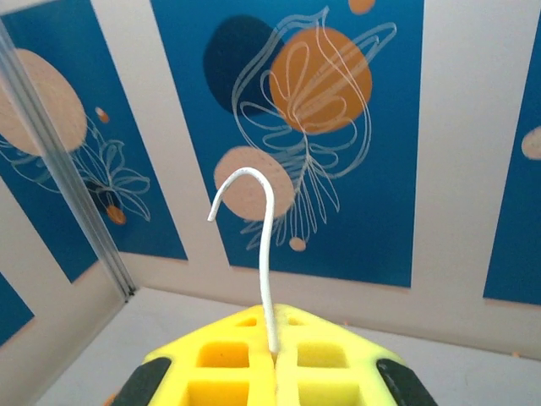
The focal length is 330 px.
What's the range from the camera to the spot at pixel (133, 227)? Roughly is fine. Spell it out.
eighty-eight centimetres

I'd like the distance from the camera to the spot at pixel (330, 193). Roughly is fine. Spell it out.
sixty-one centimetres

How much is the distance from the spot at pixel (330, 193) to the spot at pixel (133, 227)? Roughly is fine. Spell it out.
fifty-five centimetres

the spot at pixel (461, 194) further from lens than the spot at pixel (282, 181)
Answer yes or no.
no

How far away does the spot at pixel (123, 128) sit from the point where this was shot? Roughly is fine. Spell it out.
seventy-one centimetres

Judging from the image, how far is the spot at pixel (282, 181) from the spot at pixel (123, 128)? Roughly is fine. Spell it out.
thirty-seven centimetres

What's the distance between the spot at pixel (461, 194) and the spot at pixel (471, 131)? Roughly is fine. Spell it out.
eleven centimetres

